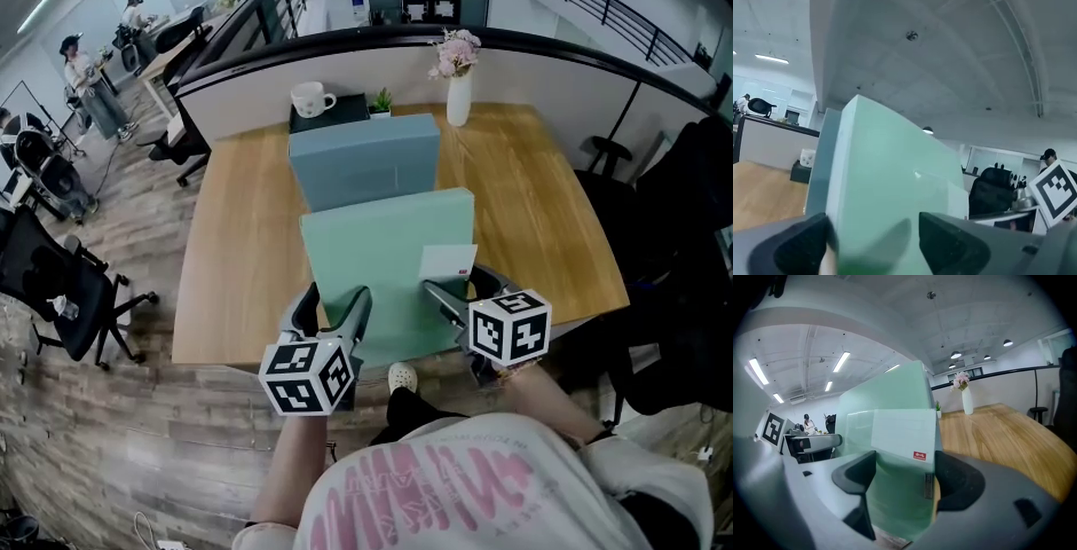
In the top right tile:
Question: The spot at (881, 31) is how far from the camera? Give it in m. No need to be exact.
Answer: That's 2.49 metres.

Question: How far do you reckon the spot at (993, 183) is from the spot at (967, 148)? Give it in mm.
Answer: Approximately 5088 millimetres.

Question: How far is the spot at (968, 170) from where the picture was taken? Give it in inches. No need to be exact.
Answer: 227 inches, roughly.

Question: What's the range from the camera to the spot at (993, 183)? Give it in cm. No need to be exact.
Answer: I'd estimate 122 centimetres.

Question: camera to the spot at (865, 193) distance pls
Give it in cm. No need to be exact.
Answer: The spot at (865, 193) sits about 8 centimetres away.

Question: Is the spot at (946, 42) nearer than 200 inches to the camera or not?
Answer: yes

